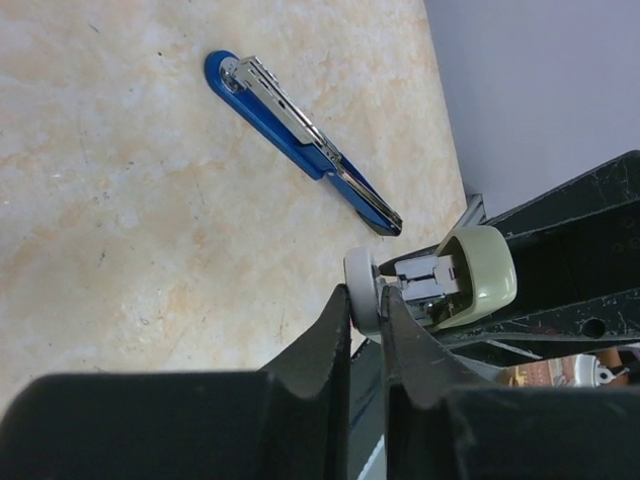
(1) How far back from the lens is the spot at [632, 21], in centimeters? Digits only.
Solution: 55.7
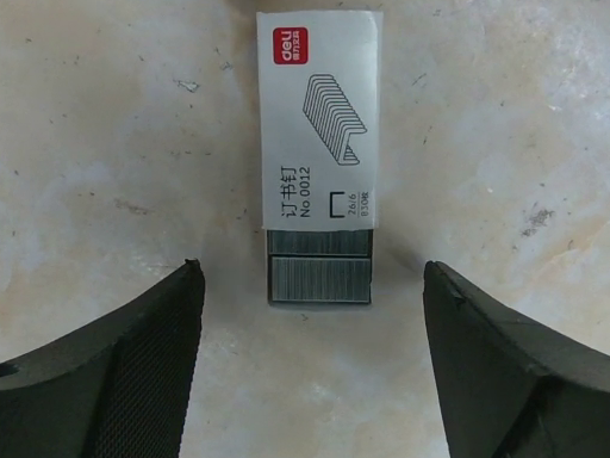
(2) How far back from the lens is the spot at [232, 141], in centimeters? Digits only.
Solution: 14.5
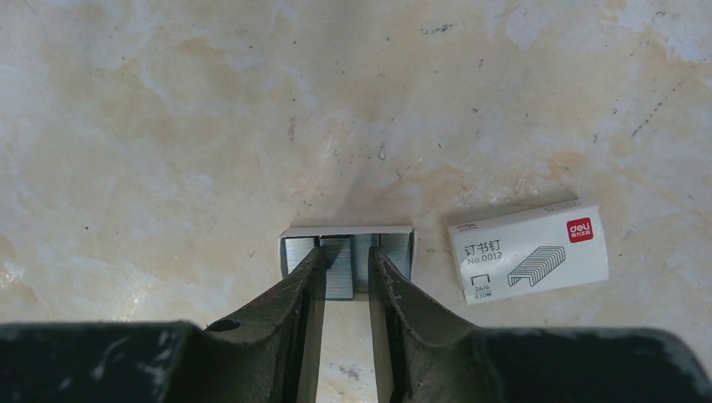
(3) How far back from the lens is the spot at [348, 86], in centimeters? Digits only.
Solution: 14.7
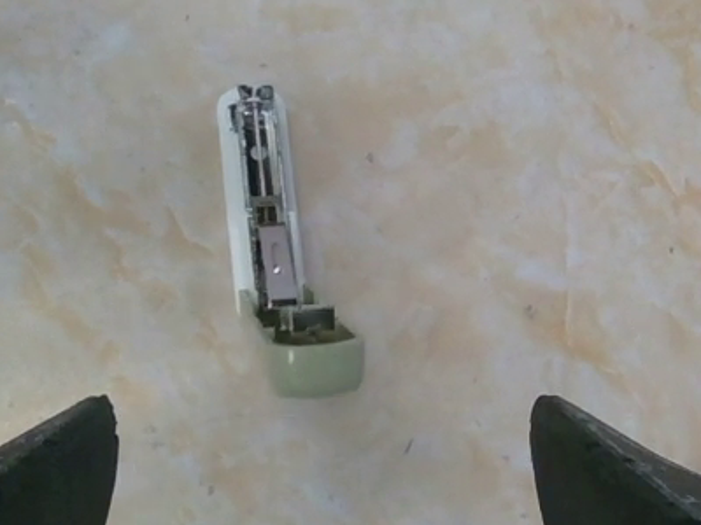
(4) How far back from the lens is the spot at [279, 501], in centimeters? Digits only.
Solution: 30.6
